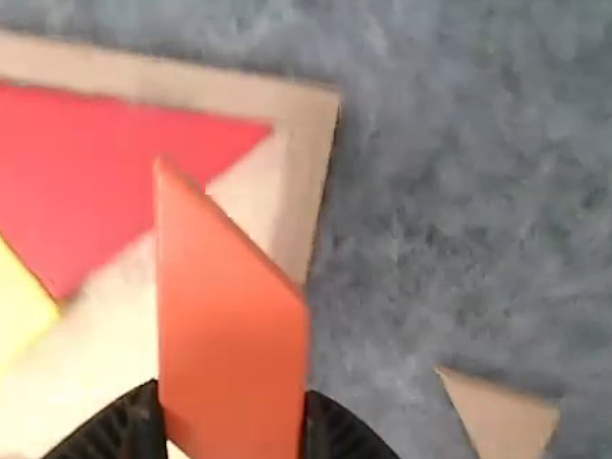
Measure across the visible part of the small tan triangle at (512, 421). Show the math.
Actual size ≈ 2.3 cm
Opposite edges: (470, 444), (549, 403)
Size in pixels = √((549 - 470)² + (444 - 403)²) = 89 px
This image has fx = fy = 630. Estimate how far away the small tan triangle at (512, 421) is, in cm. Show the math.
Depth = focal length × actual size / size in pixels = 630 × 2.3 / 89 = 16.3 cm
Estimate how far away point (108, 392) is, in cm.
17.2
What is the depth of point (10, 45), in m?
0.151
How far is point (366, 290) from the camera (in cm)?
17.2
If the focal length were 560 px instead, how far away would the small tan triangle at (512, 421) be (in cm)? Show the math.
Depth = focal length × actual size / size in pixels = 560 × 2.3 / 89 = 14.5 cm
